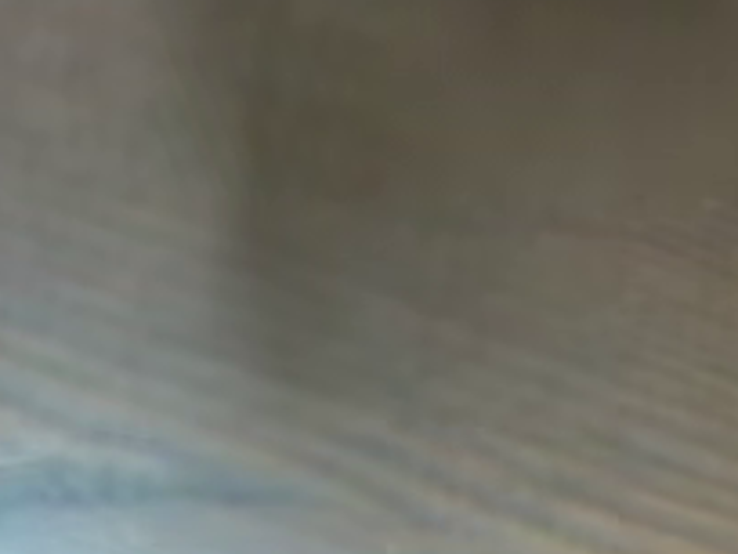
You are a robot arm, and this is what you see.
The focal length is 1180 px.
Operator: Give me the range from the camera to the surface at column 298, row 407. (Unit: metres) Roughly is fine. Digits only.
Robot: 0.28
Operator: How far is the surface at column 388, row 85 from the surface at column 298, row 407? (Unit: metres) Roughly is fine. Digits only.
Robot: 0.08
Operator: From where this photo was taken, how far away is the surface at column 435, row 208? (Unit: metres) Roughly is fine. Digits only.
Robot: 0.29
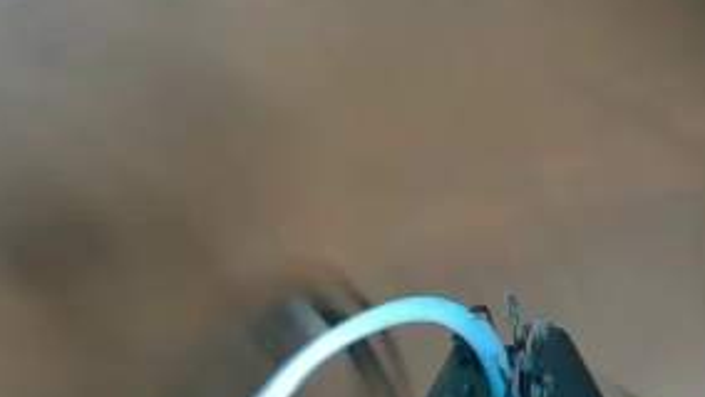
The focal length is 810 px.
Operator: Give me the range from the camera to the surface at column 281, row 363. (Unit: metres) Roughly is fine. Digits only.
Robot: 0.49
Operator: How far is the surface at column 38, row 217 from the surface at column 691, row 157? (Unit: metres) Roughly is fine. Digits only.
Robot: 0.45
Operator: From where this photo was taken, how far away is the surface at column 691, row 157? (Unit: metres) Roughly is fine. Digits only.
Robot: 0.39
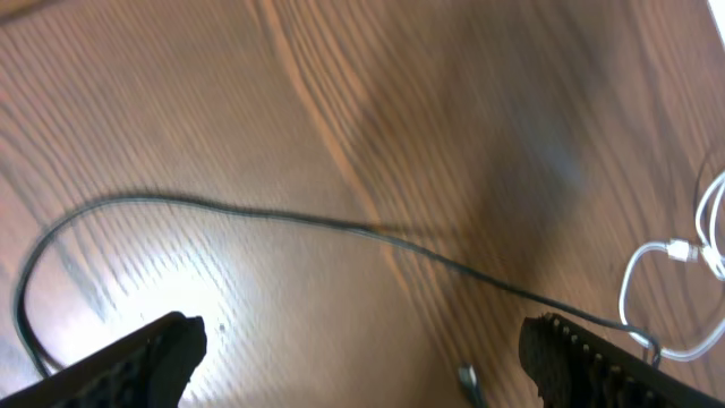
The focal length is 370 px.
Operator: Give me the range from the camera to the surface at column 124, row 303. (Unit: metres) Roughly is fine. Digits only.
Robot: 0.25
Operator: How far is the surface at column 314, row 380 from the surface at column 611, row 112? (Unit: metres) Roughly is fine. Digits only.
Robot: 0.33
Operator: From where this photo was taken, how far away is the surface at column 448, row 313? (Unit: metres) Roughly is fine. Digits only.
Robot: 0.29
